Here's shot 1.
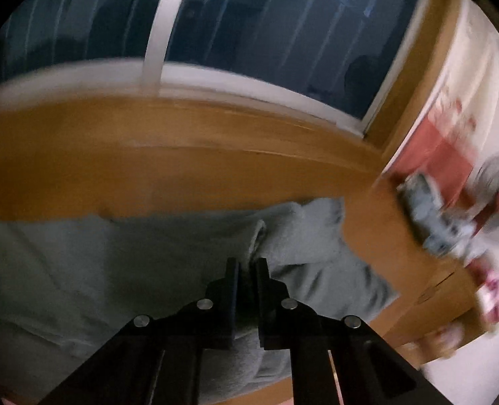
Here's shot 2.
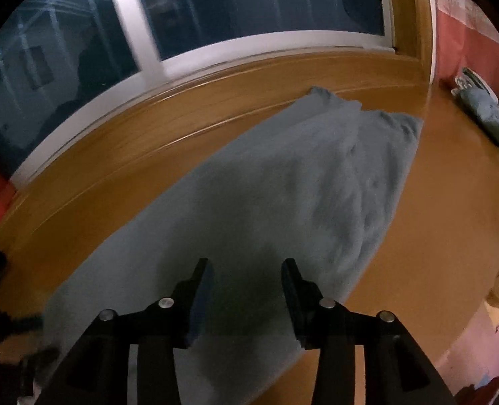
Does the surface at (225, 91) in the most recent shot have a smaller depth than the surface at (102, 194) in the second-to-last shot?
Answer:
No.
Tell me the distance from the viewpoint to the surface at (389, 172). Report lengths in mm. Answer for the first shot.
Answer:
627
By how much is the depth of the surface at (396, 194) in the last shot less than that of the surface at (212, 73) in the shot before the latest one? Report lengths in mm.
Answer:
185
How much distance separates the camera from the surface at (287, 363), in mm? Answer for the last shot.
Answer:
103
